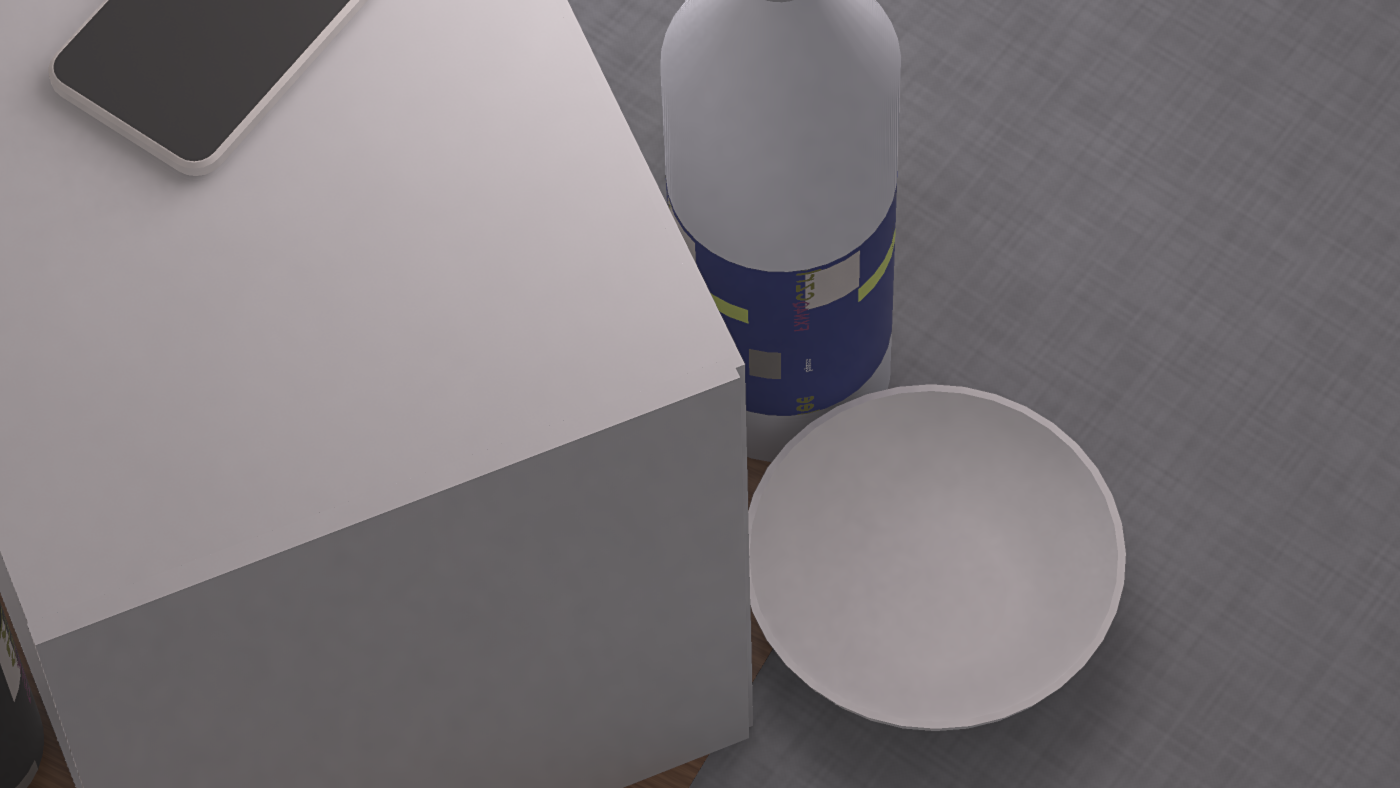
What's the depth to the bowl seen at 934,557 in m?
about 1.86 m
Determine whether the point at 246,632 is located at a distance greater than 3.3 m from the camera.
no
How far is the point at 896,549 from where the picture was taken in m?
about 1.86 m
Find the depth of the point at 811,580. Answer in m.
about 1.85 m
